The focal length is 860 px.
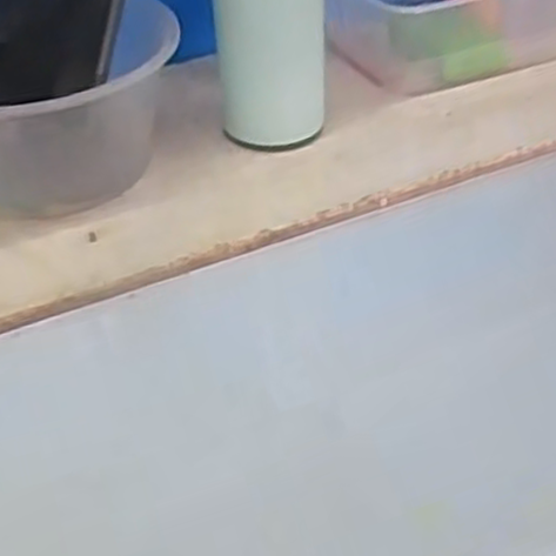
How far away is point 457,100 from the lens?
0.568 m

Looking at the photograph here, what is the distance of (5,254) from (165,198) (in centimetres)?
9.5

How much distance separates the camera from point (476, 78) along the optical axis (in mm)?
603

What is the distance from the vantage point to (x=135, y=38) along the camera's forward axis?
19.34 inches

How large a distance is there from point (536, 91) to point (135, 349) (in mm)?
320

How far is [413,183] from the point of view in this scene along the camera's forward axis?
19.59 inches

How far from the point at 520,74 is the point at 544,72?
0.058 ft

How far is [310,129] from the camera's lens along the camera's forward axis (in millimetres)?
538

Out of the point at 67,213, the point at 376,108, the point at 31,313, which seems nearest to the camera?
the point at 31,313

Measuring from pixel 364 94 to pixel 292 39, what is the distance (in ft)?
0.293

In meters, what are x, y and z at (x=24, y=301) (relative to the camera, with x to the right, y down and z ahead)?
(-0.125, 0.012, 0.431)

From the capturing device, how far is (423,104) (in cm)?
56.4

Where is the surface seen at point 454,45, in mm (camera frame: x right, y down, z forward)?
(118, -156, 582)

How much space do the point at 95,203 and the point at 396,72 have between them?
0.746ft

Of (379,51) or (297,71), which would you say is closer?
(297,71)

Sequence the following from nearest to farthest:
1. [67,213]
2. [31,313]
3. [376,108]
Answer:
[31,313] → [67,213] → [376,108]

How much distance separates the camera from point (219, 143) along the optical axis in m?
0.542

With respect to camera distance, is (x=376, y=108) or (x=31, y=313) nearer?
(x=31, y=313)

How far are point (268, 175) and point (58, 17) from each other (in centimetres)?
14.2

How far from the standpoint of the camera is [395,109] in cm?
56.1

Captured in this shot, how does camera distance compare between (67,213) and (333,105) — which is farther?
(333,105)

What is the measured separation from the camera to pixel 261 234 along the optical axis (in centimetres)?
46.3

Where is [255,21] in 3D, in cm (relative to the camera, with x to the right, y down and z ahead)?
(-1.2, -14.5, 49.7)
